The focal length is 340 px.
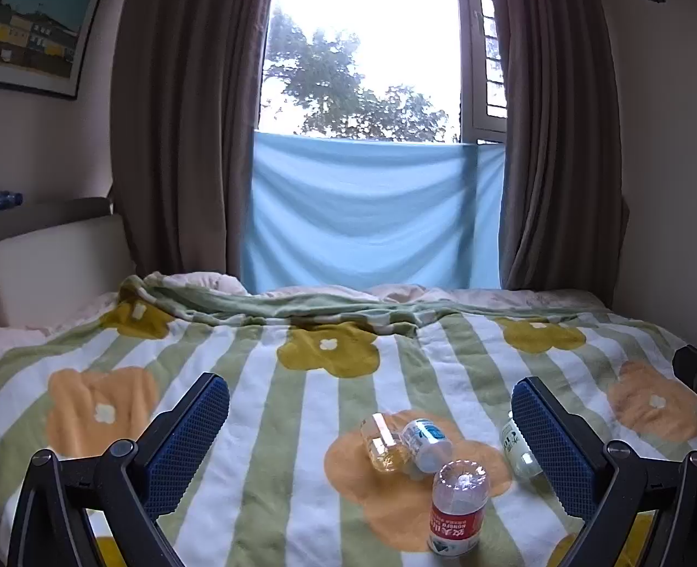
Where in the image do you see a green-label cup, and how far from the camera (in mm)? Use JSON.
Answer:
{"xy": [517, 449], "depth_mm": 411}

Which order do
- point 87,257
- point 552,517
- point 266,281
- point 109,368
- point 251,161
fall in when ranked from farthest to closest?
point 266,281, point 251,161, point 87,257, point 109,368, point 552,517

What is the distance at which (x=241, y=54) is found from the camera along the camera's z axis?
3.085ft

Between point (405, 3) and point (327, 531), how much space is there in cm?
171.6

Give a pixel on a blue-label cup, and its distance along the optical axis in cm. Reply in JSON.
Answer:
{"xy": [427, 438], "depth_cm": 42.0}

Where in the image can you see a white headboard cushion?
(54,268)

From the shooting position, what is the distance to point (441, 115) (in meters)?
1.211

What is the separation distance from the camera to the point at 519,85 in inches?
39.04

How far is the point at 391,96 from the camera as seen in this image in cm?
118.8

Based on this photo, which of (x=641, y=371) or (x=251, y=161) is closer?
(x=641, y=371)

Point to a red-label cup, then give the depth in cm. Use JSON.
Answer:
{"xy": [458, 510], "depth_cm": 26.7}

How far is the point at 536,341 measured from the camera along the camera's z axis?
76.1 centimetres

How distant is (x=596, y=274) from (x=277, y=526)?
4.560 ft

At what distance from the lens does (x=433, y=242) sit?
1281mm

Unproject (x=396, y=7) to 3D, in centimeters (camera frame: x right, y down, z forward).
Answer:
(18.4, -118.6, 108.3)

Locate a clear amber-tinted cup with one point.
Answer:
(386,444)

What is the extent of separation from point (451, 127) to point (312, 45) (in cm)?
66.9

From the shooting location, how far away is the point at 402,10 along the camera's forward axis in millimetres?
1087

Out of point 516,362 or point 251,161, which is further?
point 251,161

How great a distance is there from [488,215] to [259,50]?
1078 mm

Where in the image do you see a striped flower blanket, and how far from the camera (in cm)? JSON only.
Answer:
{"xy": [317, 521], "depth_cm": 35.6}

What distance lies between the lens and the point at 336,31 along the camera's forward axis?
110.8 cm

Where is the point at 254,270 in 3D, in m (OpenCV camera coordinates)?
(-0.363, -0.049, 1.267)
